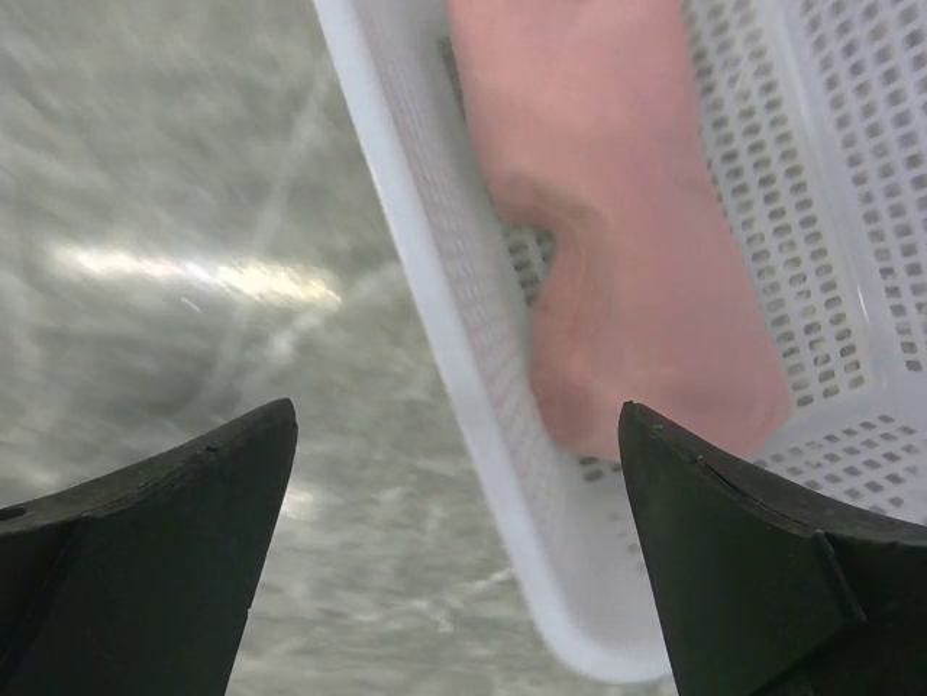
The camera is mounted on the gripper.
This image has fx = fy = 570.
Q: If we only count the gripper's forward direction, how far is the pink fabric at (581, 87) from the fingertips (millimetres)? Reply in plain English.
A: Looks like 160 millimetres.
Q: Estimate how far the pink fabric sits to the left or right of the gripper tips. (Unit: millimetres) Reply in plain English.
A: That's 50 millimetres right.
